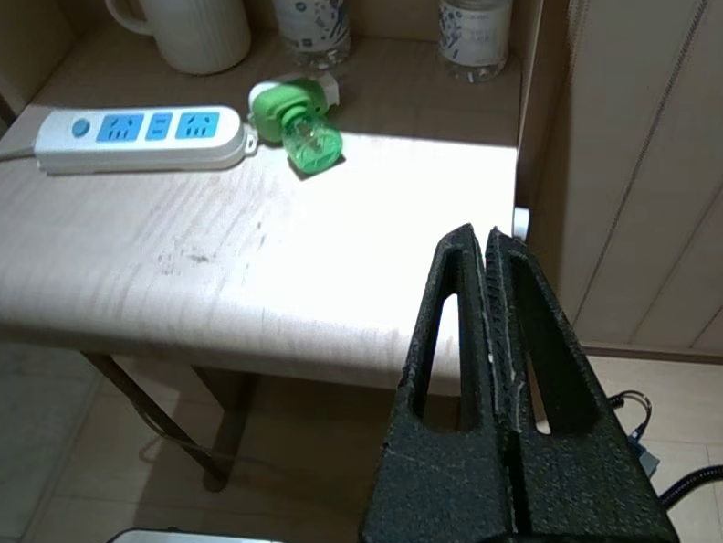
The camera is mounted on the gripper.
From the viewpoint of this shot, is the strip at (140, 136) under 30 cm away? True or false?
false

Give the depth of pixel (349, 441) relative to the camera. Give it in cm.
approx. 110.1 cm

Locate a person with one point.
not in frame

